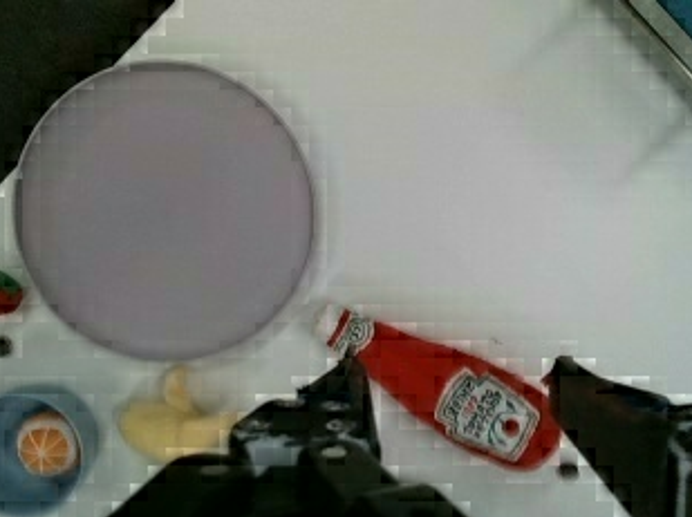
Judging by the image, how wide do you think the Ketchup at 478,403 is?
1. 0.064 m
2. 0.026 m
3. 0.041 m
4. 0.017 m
1. 0.064 m

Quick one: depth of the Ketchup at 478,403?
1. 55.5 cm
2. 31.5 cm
1. 55.5 cm

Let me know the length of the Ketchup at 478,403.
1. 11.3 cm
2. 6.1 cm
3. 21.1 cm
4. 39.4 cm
3. 21.1 cm

